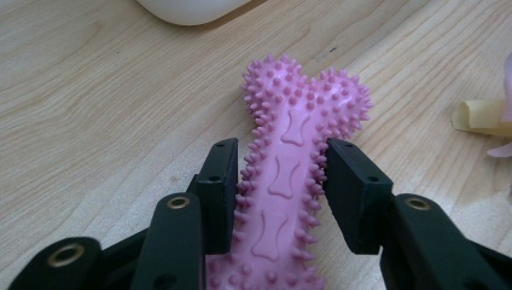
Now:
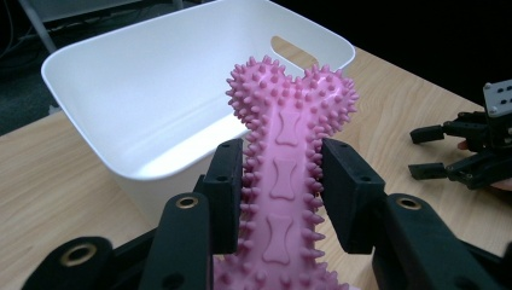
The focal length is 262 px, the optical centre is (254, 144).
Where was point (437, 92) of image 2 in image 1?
out of view
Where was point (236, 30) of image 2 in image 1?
out of view
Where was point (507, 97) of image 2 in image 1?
out of view
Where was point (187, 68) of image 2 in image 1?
out of view
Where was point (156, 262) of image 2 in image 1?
on the gripper
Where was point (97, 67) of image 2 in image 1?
out of view
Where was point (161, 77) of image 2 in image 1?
out of view
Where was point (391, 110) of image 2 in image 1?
out of view
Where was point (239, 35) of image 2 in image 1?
out of view
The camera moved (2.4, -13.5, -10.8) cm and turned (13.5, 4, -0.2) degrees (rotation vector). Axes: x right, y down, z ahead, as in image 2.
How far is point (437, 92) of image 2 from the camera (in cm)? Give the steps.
In image 1: out of view, so can't triangulate
Estimated depth ≈ 48.3 cm
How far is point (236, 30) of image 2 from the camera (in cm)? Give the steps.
In image 1: out of view, so can't triangulate
Estimated depth ≈ 35.6 cm
